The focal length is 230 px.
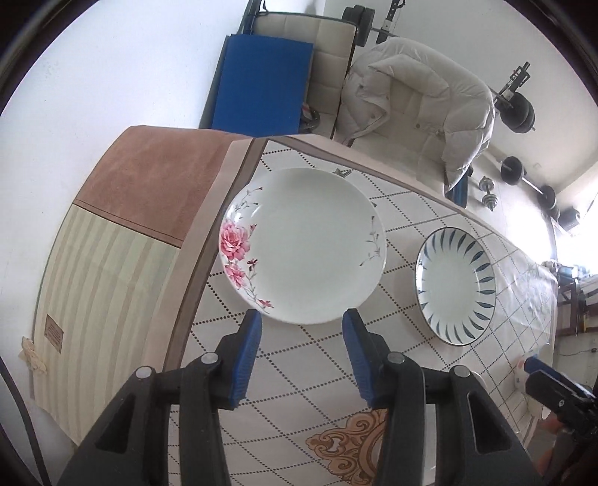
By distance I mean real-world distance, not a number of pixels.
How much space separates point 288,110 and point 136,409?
2.691ft

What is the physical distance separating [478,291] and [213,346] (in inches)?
16.85

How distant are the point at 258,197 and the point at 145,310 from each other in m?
0.227

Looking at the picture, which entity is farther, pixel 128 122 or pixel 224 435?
pixel 128 122

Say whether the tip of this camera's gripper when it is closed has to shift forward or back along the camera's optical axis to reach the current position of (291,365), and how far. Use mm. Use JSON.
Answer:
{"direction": "forward", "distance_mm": 131}

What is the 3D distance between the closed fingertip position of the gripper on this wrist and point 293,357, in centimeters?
16.3

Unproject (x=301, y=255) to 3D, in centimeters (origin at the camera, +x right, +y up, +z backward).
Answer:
(0.1, -0.1, -30.5)

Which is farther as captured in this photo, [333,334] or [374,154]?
[374,154]

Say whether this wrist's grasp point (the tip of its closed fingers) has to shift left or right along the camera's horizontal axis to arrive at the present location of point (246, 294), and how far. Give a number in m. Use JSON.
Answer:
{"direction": "left", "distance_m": 0.063}

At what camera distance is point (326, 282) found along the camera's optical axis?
11.63 inches

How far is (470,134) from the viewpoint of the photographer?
0.569m

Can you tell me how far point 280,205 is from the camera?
0.312 m

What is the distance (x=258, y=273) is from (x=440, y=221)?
31.2 cm

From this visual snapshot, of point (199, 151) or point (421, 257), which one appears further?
point (199, 151)

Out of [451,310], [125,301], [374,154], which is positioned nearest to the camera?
[125,301]

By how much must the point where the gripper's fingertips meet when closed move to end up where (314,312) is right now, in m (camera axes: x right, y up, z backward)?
(0.018, -0.036, -0.143)

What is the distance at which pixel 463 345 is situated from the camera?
0.262 metres

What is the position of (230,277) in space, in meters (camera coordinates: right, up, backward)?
(-0.081, -0.026, -0.257)

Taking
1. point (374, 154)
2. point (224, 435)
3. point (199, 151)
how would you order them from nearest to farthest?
point (224, 435)
point (199, 151)
point (374, 154)

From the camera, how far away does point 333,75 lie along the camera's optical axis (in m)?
0.658

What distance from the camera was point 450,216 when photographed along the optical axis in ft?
1.144

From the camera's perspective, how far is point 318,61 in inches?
24.24

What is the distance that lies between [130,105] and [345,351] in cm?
64.9

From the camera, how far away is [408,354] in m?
0.272

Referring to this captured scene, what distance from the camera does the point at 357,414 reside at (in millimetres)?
244

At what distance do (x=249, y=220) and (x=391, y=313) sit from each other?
0.231 metres

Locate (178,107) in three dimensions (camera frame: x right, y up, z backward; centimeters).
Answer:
(-35.5, 42.9, -49.4)
